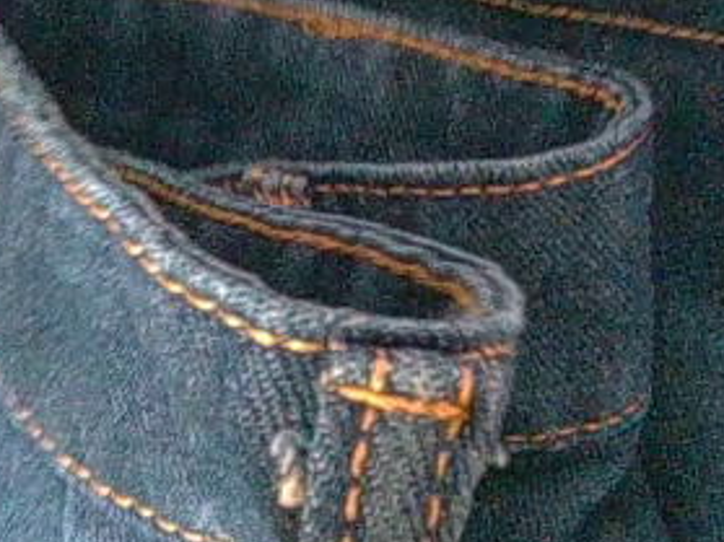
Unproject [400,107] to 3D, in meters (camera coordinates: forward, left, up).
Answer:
(0.153, -0.006, 0.025)

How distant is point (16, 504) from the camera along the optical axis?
0.449ft

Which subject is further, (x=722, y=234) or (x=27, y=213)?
(x=722, y=234)

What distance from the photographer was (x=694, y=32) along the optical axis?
155mm

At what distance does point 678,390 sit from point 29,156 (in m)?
0.096

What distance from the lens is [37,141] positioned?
0.384ft

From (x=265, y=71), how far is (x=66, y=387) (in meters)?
0.064

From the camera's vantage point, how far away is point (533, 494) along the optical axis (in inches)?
4.83

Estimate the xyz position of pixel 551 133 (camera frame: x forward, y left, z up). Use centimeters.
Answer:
(14.3, -2.6, 1.9)

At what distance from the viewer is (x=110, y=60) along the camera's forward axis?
6.62 inches

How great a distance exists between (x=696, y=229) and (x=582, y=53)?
0.111 feet

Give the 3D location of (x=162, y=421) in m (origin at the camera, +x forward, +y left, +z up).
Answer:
(0.103, 0.020, -0.015)

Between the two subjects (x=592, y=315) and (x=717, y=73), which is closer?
(x=592, y=315)

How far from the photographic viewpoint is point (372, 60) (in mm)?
155

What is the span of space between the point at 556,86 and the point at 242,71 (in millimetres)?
51

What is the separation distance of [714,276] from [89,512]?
94mm

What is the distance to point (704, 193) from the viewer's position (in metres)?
0.154

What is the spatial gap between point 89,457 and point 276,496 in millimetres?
43

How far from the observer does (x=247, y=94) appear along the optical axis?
163mm

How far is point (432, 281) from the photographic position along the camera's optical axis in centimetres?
10.3
